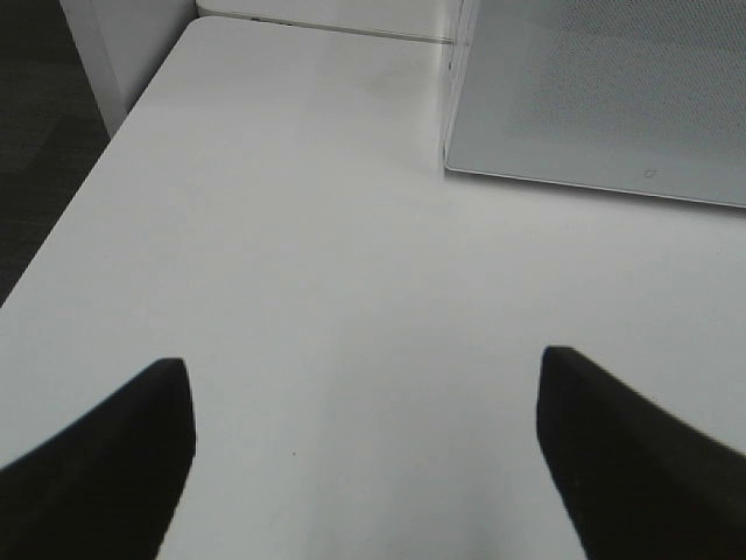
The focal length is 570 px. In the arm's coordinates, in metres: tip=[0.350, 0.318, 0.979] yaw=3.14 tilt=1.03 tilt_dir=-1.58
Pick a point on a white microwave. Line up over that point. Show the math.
White microwave: pixel (595, 95)
Going straight down, the gripper lands: below the image
Offset right in the image ~ 0.180 m
Offset up in the image ~ 0.322 m
Image right, in the arm's axes = (cos(yaw), sin(yaw)) = (cos(3.14), sin(3.14)) = (-1.000, 0.002)
Image up, in the arm's axes = (-sin(yaw), cos(yaw)) = (-0.002, -1.000)
Move = offset right * image right + offset up * image up = 0.180 * (-1.000, 0.002) + 0.322 * (-0.002, -1.000) = (-0.181, -0.322) m
New position = tip + move = (0.350, 0.318) + (-0.181, -0.322) = (0.169, -0.004) m
Distance to move = sqrt((-0.181)**2 + (-0.322)**2) = 0.369 m
Lined up to begin with (within 0.02 m)? 0.369 >= 0.02, so no
